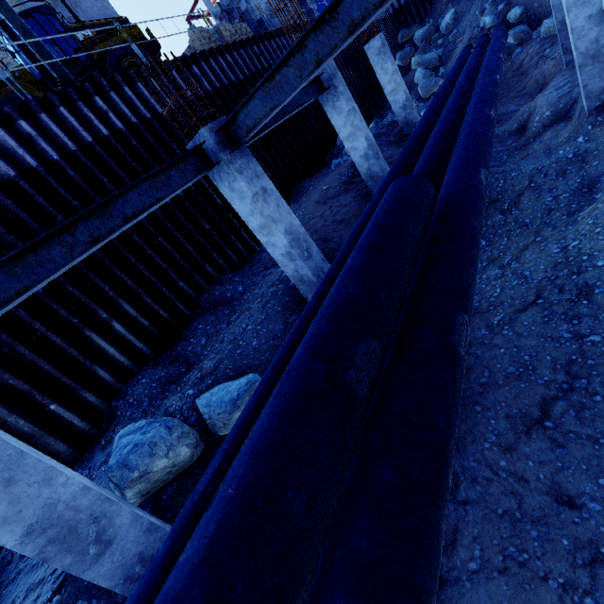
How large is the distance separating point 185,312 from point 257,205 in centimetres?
459

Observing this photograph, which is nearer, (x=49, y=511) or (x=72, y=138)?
(x=49, y=511)

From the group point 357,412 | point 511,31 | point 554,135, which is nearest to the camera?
point 357,412

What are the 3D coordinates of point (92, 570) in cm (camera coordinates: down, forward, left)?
(262, 294, 204)

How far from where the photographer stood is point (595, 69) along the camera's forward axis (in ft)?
19.4

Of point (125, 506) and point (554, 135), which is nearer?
point (125, 506)

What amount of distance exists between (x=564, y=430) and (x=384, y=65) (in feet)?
42.8

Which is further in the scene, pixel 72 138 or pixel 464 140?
pixel 72 138

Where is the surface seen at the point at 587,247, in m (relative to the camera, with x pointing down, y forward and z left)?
(-0.80, 4.44, -4.19)

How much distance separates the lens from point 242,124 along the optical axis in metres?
4.76

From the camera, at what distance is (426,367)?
2.41m

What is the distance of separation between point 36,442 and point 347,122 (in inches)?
416

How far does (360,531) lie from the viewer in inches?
69.0

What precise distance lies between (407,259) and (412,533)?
7.17 feet

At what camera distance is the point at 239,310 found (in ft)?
26.9

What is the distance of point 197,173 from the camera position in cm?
487

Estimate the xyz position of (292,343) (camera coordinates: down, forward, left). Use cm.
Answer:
(54, 386, 13)

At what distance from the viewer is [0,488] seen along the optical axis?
262 cm

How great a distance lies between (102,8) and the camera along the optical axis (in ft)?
107

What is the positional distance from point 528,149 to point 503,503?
29.2 ft

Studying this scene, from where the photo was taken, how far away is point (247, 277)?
934cm

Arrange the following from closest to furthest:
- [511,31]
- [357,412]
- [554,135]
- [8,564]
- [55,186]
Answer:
[357,412]
[8,564]
[55,186]
[554,135]
[511,31]

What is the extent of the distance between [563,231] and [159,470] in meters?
7.46
